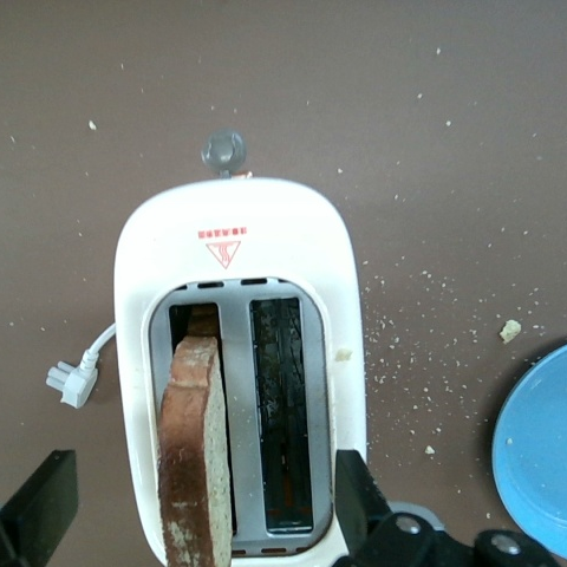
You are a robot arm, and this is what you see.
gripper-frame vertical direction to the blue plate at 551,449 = Down
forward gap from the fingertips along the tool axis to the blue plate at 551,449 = 212 mm
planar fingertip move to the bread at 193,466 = Left by 5 mm, then down by 3 mm
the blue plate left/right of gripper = Right
